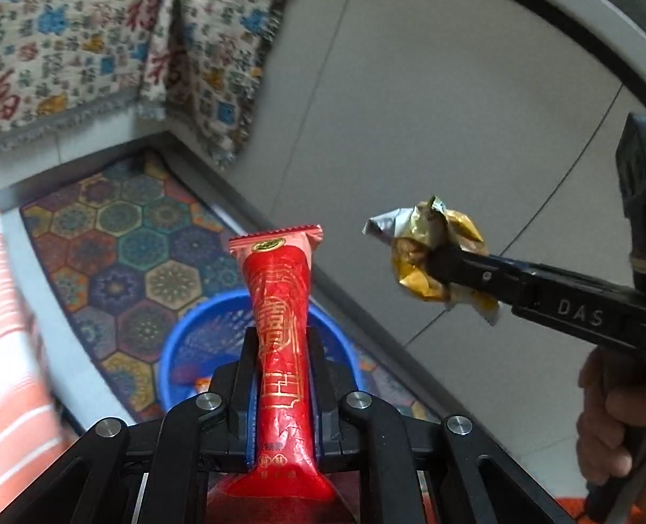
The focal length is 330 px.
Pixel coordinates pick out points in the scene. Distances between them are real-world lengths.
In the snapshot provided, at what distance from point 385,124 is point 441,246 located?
15.19 inches

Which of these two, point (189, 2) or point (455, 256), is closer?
point (455, 256)

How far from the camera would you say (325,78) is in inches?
20.26

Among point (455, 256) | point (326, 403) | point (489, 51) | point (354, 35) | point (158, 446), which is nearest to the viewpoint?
point (158, 446)

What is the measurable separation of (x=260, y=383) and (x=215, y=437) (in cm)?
2.4

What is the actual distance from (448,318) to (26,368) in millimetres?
602

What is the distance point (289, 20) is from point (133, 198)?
621 millimetres

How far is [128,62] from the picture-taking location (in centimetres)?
58.7

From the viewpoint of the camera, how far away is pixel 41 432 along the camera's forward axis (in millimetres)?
94

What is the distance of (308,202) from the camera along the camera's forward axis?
670mm

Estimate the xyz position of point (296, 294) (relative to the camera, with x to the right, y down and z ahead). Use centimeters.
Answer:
(-0.9, 1.1, 11.2)

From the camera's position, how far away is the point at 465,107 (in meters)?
0.404

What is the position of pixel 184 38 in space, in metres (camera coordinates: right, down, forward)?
(-0.289, -0.495, 0.552)

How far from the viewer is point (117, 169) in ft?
2.730

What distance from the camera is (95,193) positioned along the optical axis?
0.742m

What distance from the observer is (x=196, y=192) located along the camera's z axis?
888mm

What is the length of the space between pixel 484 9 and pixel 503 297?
1.373 feet

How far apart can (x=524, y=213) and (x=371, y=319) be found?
393 mm

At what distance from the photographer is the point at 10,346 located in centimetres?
10.8

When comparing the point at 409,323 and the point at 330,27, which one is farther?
the point at 409,323

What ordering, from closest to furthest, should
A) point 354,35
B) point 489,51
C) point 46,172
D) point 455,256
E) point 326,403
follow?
1. point 326,403
2. point 455,256
3. point 489,51
4. point 354,35
5. point 46,172

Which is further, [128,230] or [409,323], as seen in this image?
[128,230]

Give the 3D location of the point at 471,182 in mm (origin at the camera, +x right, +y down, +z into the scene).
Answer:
(225, -117, 451)
